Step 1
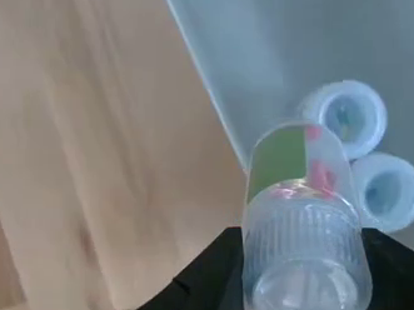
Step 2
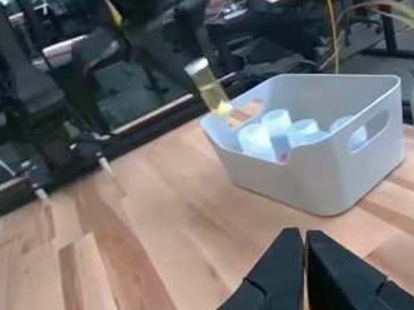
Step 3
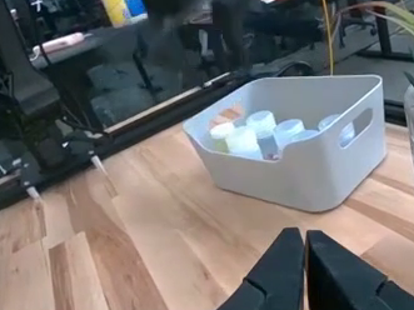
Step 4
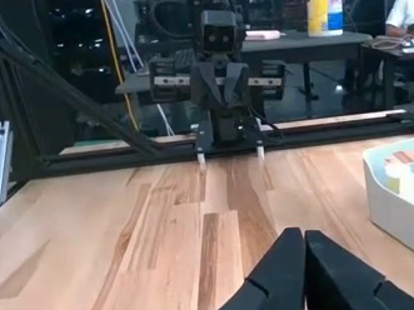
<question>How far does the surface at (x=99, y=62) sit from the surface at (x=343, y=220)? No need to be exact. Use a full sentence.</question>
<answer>From the surface at (x=343, y=220) to the surface at (x=99, y=62) it is 356 cm.</answer>
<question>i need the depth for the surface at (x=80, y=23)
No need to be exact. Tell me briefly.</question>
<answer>The surface at (x=80, y=23) sits 367 cm from the camera.</answer>
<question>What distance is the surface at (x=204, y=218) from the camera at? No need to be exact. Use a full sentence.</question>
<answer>Looking through the camera, the surface at (x=204, y=218) is about 54 cm away.</answer>
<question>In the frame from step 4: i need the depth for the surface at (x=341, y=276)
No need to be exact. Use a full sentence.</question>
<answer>The surface at (x=341, y=276) lies at roughly 7 cm from the camera.</answer>
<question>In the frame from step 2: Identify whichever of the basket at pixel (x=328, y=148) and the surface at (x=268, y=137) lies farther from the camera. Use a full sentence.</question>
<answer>Of the basket at pixel (x=328, y=148) and the surface at (x=268, y=137), the one farther from the camera is the surface at (x=268, y=137).</answer>
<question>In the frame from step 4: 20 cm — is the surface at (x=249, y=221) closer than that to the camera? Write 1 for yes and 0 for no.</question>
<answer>0</answer>
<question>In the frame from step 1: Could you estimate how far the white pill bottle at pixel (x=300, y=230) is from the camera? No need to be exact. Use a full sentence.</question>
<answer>In camera coordinates, the white pill bottle at pixel (x=300, y=230) has a depth of 9 cm.</answer>
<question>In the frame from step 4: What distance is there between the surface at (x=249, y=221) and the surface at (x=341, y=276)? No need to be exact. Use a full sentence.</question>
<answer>As the crow flies, the surface at (x=249, y=221) to the surface at (x=341, y=276) is 44 cm.</answer>
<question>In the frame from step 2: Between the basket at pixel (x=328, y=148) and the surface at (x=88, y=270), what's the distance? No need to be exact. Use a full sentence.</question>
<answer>The 3D distance between the basket at pixel (x=328, y=148) and the surface at (x=88, y=270) comes to 28 cm.</answer>
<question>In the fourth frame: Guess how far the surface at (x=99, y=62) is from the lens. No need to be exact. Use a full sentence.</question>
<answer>The camera sees the surface at (x=99, y=62) at a depth of 374 cm.</answer>
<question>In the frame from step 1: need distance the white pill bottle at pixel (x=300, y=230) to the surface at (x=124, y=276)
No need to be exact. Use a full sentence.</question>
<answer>The distance from the white pill bottle at pixel (x=300, y=230) to the surface at (x=124, y=276) is 16 cm.</answer>
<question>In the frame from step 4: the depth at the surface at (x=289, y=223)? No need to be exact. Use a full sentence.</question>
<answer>Measured from the camera, the surface at (x=289, y=223) is 49 cm away.</answer>
